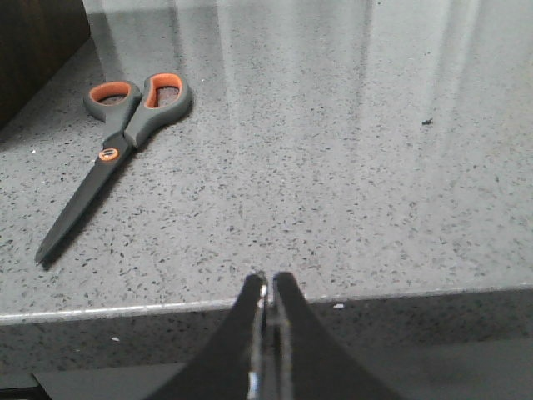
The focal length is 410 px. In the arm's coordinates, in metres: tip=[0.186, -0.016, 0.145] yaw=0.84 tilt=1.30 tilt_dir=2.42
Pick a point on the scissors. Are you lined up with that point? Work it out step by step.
Scissors: at (117, 142)
Where the gripper would land, going straight down: (279, 374)
Error right in the image ≈ -0.093 m
Error up in the image ≈ 0.149 m
Image right, in the arm's axes = (cos(yaw), sin(yaw)) = (cos(0.84), sin(0.84)) = (0.667, 0.745)
Image up, in the arm's axes = (-sin(yaw), cos(yaw)) = (-0.745, 0.667)
Move = error right × image right + error up × image up = -0.093 × (0.667, 0.745) + 0.149 × (-0.745, 0.667) = (-0.173, 0.030) m
New position = tip + move = (0.186, -0.016) + (-0.173, 0.030) = (0.013, 0.014) m
Length of the move = √((-0.173)² + 0.030²) = 0.176 m
Lined up (within 0.02 m)? 0.176 ≥ 0.02, so no
